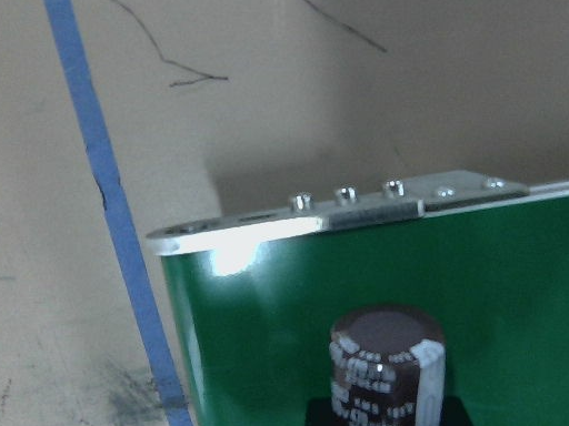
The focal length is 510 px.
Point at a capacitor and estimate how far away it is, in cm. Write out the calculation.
Position in the image: (388, 357)
Edges: (332, 409), (440, 405)
Size in pixels = √((440 - 332)² + (409 - 405)²) = 108 px
True size ≈ 2.8 cm
Depth = focal length × true size / size in pixels = 510 × 2.8 / 108 = 13.2 cm
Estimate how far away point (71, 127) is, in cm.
20.8
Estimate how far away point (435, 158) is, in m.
0.222
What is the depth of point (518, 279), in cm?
16.2
